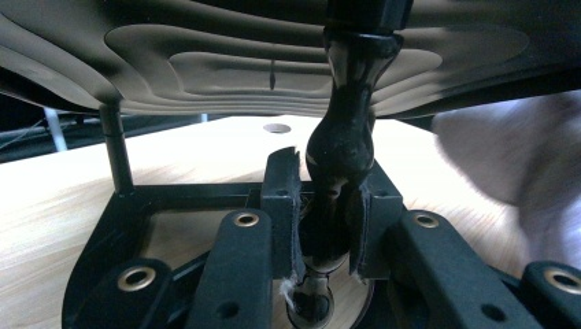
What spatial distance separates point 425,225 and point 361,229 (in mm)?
16

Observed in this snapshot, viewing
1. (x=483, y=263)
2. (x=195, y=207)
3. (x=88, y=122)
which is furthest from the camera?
(x=88, y=122)

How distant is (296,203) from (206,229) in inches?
8.66

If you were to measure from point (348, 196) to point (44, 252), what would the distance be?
0.27m

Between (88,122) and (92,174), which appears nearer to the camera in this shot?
(92,174)

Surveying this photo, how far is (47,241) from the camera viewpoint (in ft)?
0.81

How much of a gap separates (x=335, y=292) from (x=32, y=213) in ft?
0.94

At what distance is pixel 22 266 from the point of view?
0.737 ft

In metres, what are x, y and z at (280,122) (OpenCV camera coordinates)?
(-0.019, -0.078, 0.551)

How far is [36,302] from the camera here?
20.1 centimetres

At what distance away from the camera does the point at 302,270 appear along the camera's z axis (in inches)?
3.48

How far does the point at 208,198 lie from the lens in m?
0.31

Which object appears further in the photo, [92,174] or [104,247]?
[92,174]

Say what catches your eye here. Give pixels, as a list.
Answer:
- thin black rod (118, 147)
- pale cloth (521, 165)

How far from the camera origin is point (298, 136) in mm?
504

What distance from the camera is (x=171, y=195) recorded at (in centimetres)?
30.8

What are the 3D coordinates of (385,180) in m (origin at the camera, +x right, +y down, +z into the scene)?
(0.027, 0.004, 0.085)

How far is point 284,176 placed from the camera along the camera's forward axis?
89mm
